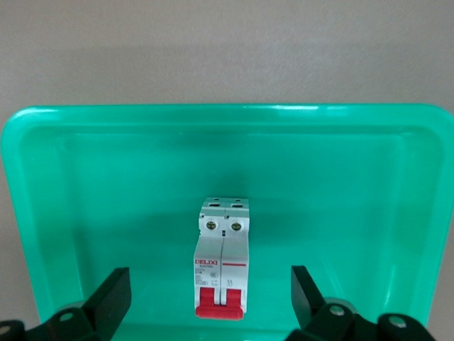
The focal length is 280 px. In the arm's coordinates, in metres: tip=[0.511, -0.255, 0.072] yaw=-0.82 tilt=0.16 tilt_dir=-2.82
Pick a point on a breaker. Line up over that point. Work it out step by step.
Breaker: at (223, 255)
Going straight down, the gripper lands at: (212, 260)
Error right in the image ≈ 0.007 m
Error up in the image ≈ 0.002 m
Image right, in the arm's axes = (cos(yaw), sin(yaw)) = (cos(-0.82), sin(-0.82)) = (0.682, -0.731)
Image up, in the arm's axes = (-sin(yaw), cos(yaw)) = (0.731, 0.682)
Move = error right · image right + error up · image up = 0.007 · (0.682, -0.731) + 0.002 · (0.731, 0.682) = (0.006, -0.004) m
Target = tip + move = (0.511, -0.255) + (0.006, -0.004) = (0.517, -0.259) m
Distance to move = √(0.006² + (-0.004)²) = 0.007 m
Lined up before moving (within 0.02 m)? 0.007 < 0.02, so yes
